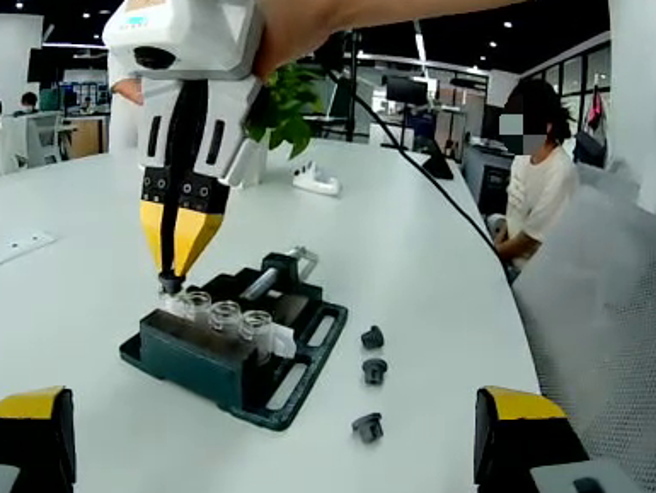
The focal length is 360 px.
What's the as-the-crow-flies distance from the surface at (539,313) to the vise at (234,353)? A rough figure will do. 0.33 meters
What's the as-the-crow-flies distance from the surface at (346,432) to the surface at (253,227)? A rough figure will do. 0.36 meters
What's the as-the-crow-flies distance from the surface at (338,376) to the surface at (368,248)? A rough figure will do. 0.26 meters
What's the as-the-crow-flies distance from the surface at (491,72) to the surface at (200,9)? A rough figure will do. 6.45 meters
Distance of the surface at (368,248) from the lens? A rough figure will do. 0.49 meters
Give me the range from the camera to the vise at (234,353). A rough figure will do. 0.19 meters
